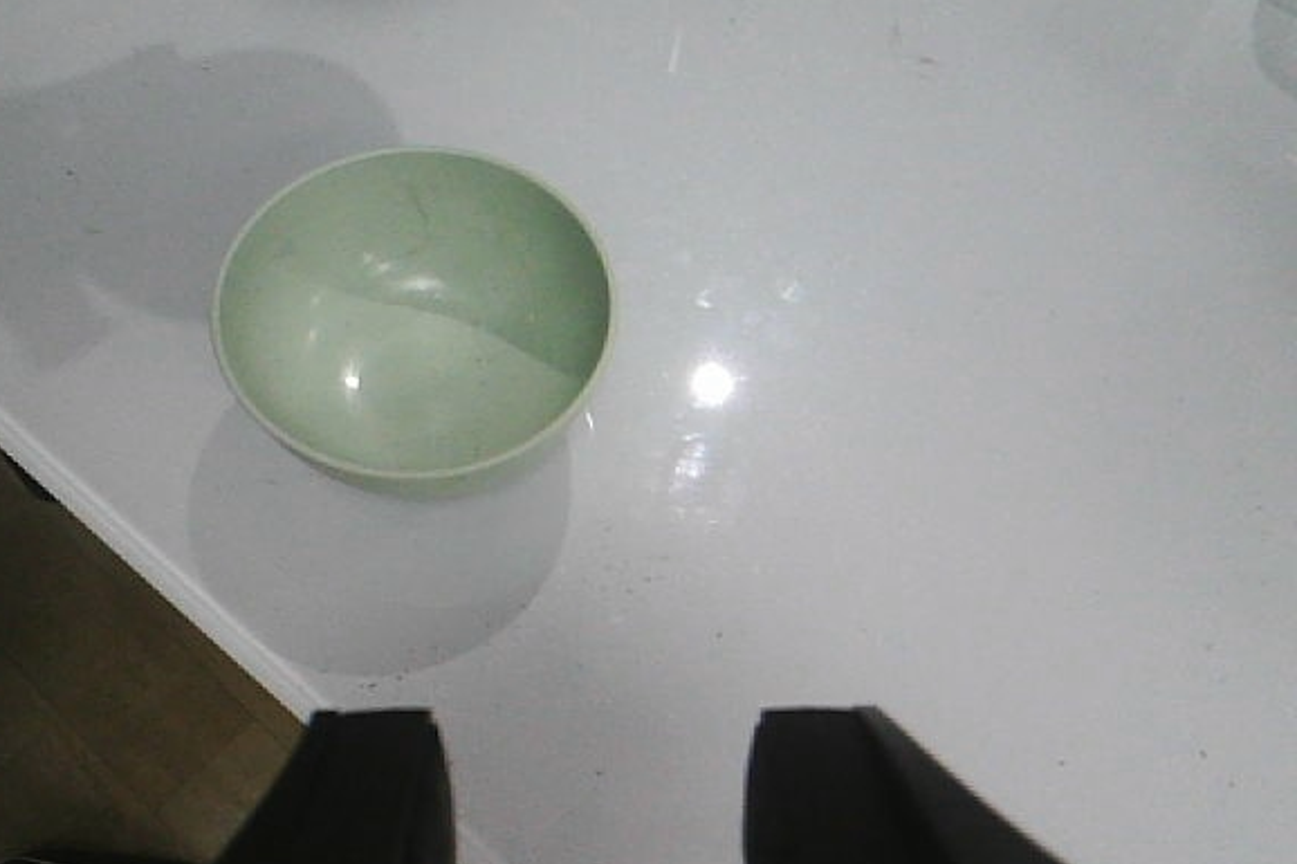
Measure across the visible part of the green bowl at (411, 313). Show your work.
Physical size ~ 13.0 cm
Edges: (243, 231), (582, 400)
Size in the image = sqrt((582 - 243)**2 + (400 - 231)**2) = 379 px
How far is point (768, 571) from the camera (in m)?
0.40
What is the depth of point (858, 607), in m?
0.40
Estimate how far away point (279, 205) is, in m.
0.39
